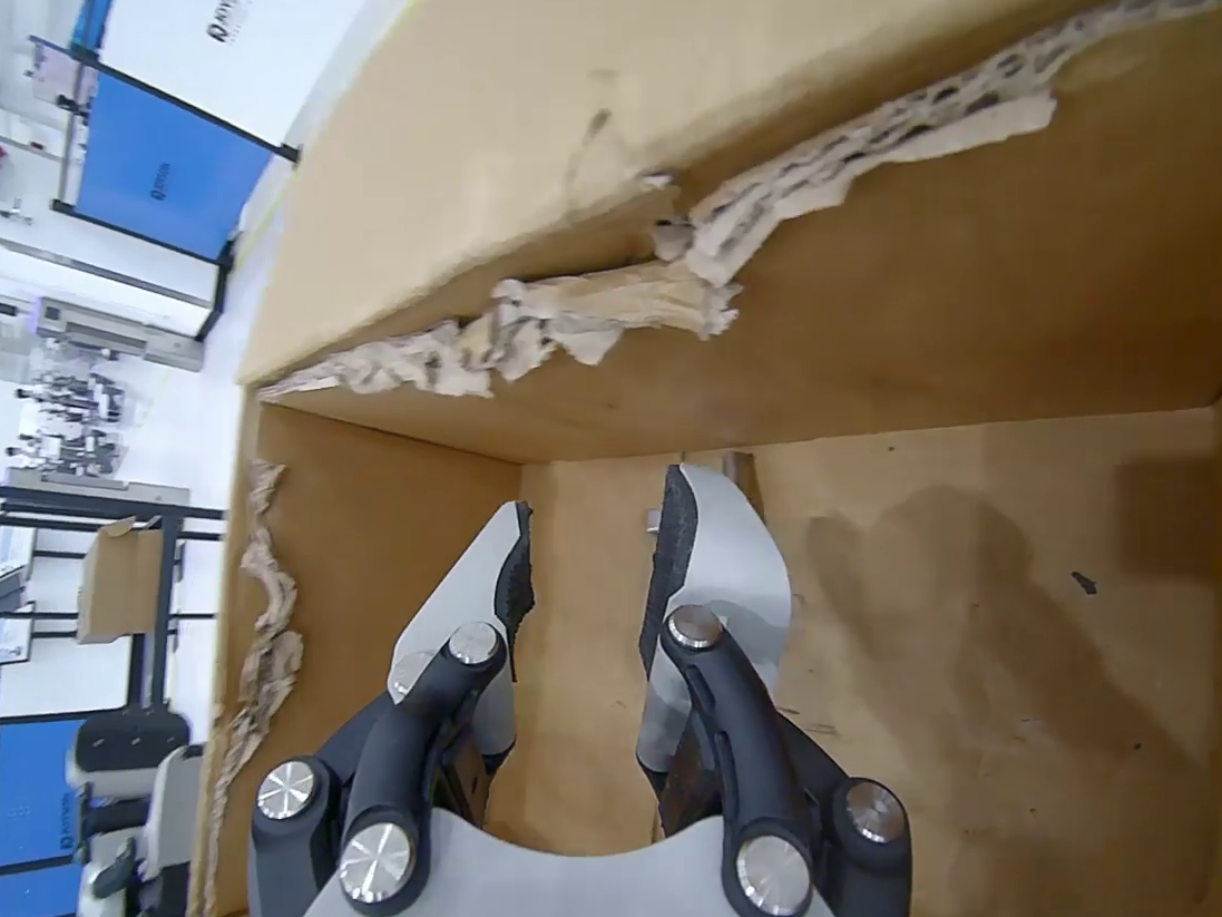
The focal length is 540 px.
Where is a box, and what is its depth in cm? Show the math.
Location: (118, 589)
Edge pixels: (114, 640), (126, 519)
Span in the image = √((126 - 114)² + (640 - 519)²) = 122 px
Actual span ≈ 22.5 cm
Distance from the camera = focal length · actual span / span in the image = 540 · 22.5 / 122 = 99.6 cm
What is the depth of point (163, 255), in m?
3.729
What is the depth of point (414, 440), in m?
0.267
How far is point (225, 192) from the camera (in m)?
3.418
